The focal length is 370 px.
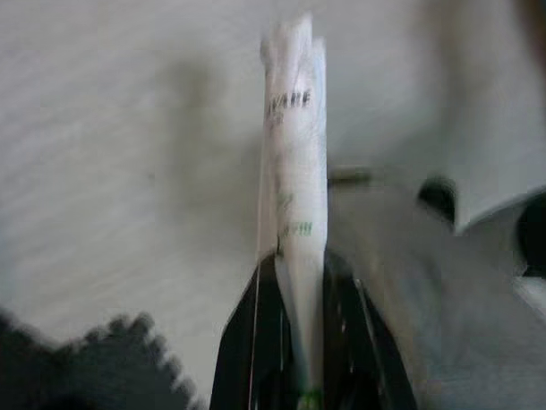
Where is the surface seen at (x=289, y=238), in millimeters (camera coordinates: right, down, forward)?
(5, 10, 104)

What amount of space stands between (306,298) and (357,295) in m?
0.013

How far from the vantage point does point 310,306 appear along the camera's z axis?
3.44 inches

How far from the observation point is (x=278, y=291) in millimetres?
86

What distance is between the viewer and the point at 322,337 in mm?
81

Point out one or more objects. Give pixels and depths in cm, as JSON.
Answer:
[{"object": "folded white paper wrapper", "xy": [292, 127], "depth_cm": 12.4}]

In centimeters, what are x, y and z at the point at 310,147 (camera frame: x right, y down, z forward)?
(1.2, -1.9, 12.1)

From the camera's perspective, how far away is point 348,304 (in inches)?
3.13

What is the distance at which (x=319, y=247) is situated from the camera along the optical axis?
0.101 metres

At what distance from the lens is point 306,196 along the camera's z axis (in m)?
0.111

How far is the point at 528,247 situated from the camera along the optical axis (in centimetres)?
35.0

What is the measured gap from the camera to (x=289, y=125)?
125mm

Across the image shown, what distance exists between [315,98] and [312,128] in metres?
0.013
